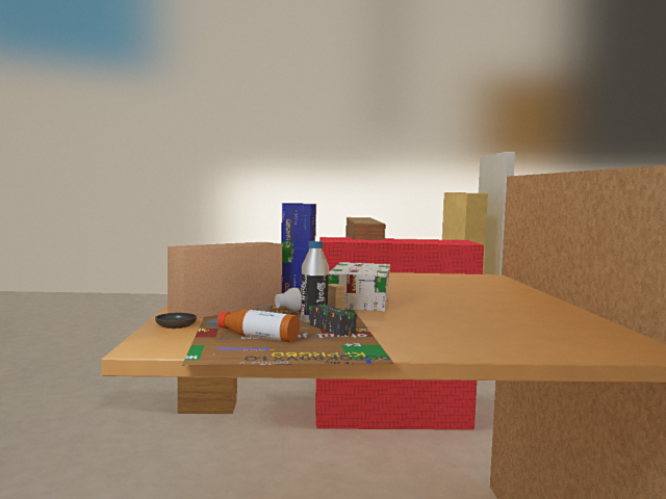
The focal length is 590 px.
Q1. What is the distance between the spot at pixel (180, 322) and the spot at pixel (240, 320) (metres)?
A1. 0.136

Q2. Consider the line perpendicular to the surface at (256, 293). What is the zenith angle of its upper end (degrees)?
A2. 90

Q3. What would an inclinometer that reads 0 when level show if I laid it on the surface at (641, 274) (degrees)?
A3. 90

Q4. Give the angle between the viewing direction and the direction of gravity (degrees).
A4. 84

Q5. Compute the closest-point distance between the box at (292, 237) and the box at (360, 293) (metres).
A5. 0.045

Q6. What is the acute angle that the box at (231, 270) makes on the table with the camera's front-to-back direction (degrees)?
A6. 45

